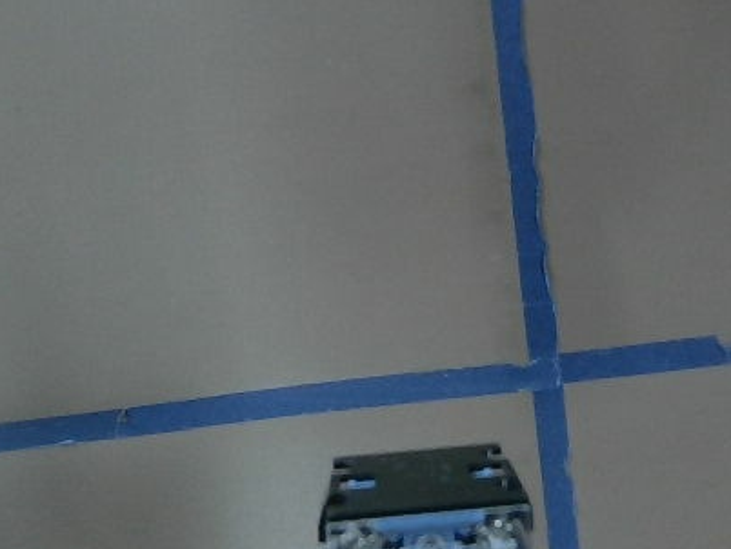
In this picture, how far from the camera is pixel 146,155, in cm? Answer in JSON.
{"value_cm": 24.3}
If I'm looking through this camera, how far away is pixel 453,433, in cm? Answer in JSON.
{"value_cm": 24.4}
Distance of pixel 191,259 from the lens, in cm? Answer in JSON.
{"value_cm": 24.4}
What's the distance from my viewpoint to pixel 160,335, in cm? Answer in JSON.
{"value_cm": 24.6}
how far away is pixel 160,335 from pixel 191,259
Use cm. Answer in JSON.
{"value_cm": 2.4}
